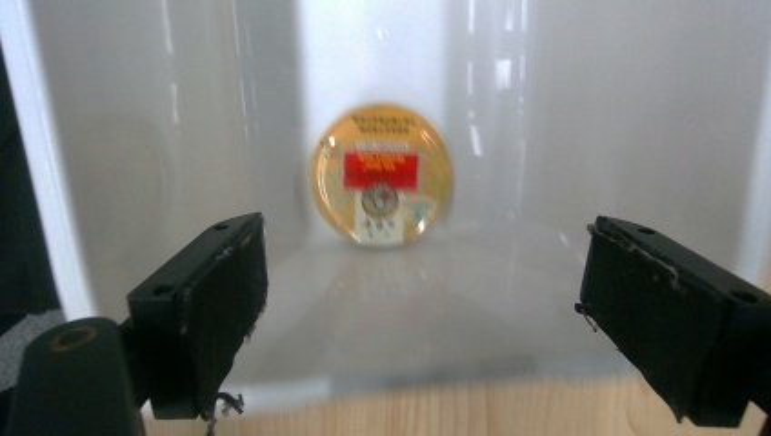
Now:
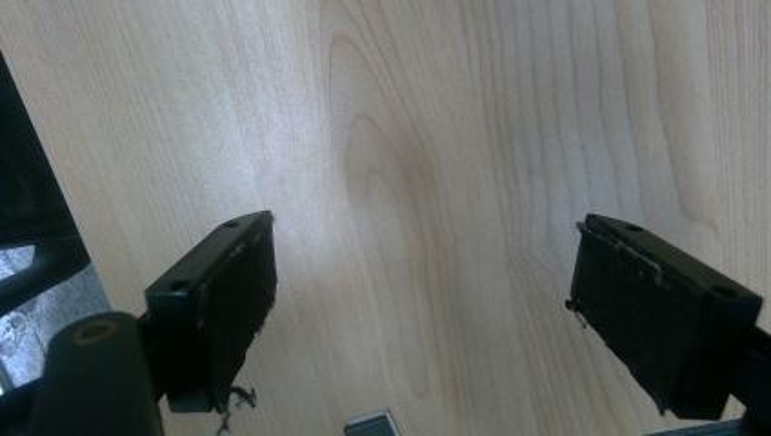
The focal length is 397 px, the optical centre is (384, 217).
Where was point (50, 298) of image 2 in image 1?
out of view
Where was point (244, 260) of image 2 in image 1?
on the gripper
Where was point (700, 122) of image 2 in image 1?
[505, 400]
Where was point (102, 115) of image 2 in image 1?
hidden
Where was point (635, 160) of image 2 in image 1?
[467, 413]
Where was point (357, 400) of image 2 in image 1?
out of view
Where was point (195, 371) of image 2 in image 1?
on the gripper
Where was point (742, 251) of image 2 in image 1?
out of view
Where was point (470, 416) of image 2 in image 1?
out of view
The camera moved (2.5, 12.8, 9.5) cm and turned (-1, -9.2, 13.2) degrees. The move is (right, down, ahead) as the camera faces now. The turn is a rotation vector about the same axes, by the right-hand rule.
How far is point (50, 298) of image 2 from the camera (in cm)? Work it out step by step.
Same point in image 1: out of view, so can't triangulate
Estimated depth ≈ 80.8 cm
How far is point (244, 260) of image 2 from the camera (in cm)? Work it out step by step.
Same point in image 1: it moves with the camera, so can't triangulate
Estimated depth ≈ 8.2 cm
